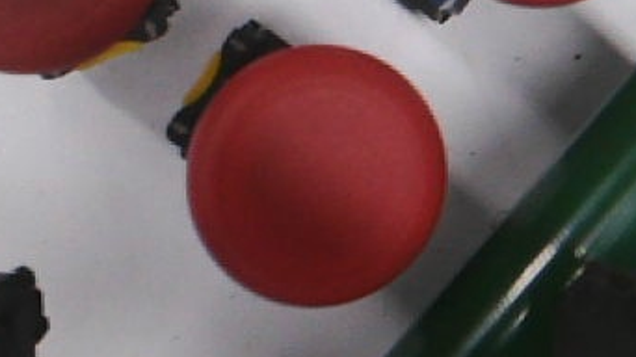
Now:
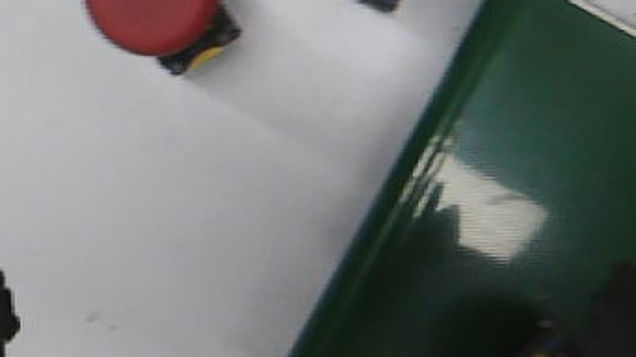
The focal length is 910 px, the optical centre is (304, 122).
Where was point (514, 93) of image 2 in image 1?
out of view
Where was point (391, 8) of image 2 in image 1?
[443, 16]
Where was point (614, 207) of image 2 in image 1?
out of view
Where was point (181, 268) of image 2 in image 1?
out of view
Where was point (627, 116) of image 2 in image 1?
out of view
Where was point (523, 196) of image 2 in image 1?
out of view
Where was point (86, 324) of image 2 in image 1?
out of view
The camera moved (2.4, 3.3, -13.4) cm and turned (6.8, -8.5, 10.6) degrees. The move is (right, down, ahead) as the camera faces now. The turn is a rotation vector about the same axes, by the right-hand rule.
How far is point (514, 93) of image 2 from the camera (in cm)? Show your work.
Match in image 1: out of view, so can't triangulate
Estimated depth ≈ 26.5 cm
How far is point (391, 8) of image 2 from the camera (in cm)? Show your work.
Match in image 1: (443, 16)
Lens distortion: small
Corrected for the turn = (443, 16) rotated by (-6.8, 8.5, -10.6) degrees = (570, 85)
Shift in x = 570 - 391 = 179 px
Pixels from centre = 570 - 304 = 266 px
Depth = (focal length * move right - pixels from centre * move ahead) / shift = (910 * 2.4 - 266 * (-13.4)) / 179 = (2184 - (-3564.4)) / 179 = 5748.4 / 179 = 32.1 cm
